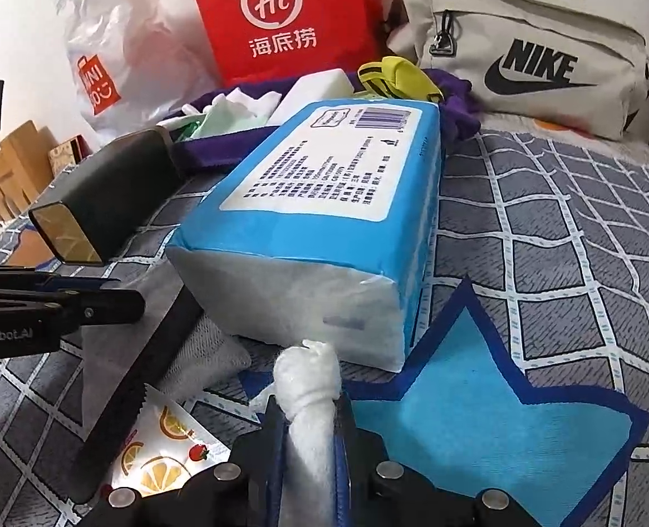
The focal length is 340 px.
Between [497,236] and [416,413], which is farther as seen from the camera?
[497,236]

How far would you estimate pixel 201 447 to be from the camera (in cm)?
10.3

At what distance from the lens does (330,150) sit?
0.484 ft

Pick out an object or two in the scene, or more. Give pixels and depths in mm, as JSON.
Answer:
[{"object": "purple tray", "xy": [214, 153], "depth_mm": 274}, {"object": "tissue pack", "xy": [303, 228], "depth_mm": 109}, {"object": "knotted white cloth", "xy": [309, 424], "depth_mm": 93}]

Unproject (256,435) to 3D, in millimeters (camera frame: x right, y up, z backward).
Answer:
(-19, -47, -84)

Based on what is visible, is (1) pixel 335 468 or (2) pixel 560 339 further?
(2) pixel 560 339

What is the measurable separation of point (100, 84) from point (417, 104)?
47.3 centimetres

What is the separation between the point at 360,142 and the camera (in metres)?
0.15

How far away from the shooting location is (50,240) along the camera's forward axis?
0.731 feet

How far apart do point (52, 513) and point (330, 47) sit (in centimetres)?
50.7

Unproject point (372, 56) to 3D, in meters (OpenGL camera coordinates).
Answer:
(0.063, 0.271, -0.384)

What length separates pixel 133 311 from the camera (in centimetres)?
16.5

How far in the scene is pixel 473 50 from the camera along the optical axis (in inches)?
12.36

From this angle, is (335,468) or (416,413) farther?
(416,413)

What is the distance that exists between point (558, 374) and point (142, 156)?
0.31 metres

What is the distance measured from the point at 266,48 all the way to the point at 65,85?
641 mm

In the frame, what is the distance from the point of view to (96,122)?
463 mm

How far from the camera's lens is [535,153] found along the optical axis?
0.24m
